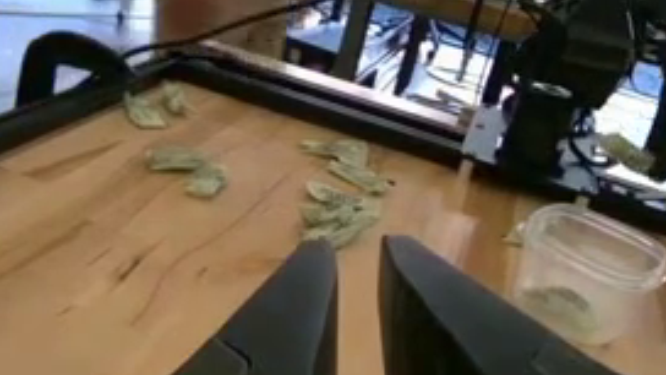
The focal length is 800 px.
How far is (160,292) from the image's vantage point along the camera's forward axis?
0.448 metres

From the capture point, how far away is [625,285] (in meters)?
0.512

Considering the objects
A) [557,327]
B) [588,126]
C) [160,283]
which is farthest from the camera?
[588,126]

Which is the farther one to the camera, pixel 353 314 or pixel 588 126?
pixel 588 126

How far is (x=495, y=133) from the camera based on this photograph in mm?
816

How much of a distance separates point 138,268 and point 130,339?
0.069m

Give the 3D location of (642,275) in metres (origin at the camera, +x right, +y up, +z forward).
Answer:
(0.198, -0.056, 0.524)

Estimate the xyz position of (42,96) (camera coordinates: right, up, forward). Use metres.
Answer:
(-0.240, 0.075, 0.640)

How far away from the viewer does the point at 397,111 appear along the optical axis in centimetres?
82.8

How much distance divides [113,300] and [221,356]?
1.235 feet

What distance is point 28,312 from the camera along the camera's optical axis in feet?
1.313

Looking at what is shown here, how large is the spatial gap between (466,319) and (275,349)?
0.066 ft

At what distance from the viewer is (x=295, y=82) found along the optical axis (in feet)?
2.759

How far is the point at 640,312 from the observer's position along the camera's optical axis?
22.61 inches

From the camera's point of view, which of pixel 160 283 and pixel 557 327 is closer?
pixel 160 283

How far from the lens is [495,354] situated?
0.074 metres

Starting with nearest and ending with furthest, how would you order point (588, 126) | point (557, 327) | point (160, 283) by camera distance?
point (160, 283)
point (557, 327)
point (588, 126)

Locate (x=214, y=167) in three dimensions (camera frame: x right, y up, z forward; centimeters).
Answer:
(-9.4, 1.6, 62.3)

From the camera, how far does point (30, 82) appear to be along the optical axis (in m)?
0.703

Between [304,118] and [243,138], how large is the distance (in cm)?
10.6

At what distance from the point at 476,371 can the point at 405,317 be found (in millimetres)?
21

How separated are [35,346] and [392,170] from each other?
1.343 feet
